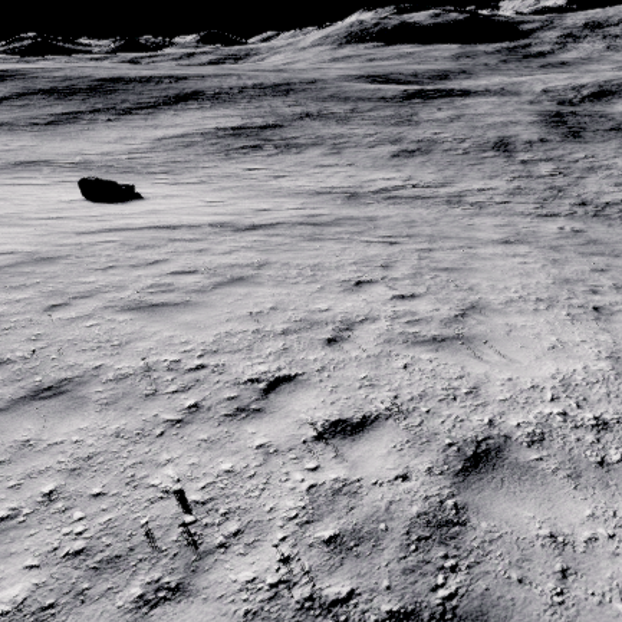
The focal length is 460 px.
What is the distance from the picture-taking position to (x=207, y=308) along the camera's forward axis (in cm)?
704

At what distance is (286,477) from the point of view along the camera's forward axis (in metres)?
3.43

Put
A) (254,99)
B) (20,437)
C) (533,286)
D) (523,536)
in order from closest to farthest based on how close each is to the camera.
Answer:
(523,536) < (20,437) < (533,286) < (254,99)

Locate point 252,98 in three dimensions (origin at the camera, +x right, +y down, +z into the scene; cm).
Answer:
(-688, -2590, 6087)

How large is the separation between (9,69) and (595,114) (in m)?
82.5

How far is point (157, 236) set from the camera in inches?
478

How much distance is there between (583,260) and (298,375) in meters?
9.82

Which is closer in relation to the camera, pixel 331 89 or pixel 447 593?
pixel 447 593

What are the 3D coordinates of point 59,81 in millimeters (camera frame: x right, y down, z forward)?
(-33777, -30843, 70279)

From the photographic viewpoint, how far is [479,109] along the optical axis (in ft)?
164

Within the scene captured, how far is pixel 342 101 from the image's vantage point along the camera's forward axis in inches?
2297

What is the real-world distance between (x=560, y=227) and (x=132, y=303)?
14842mm

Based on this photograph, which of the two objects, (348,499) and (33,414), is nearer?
(348,499)

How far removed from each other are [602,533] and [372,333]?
3.72 metres

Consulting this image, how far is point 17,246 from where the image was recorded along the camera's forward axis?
10.8 meters

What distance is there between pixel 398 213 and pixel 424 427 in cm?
1432

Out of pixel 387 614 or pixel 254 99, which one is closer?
pixel 387 614

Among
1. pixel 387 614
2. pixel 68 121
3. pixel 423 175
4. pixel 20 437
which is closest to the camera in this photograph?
pixel 387 614

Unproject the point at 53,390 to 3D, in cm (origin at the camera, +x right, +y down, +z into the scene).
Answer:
(-249, 80, 473)

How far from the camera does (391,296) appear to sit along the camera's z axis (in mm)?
7772

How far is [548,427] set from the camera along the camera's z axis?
3918 millimetres

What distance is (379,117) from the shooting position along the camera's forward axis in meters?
48.9

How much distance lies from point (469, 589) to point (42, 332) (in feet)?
18.9
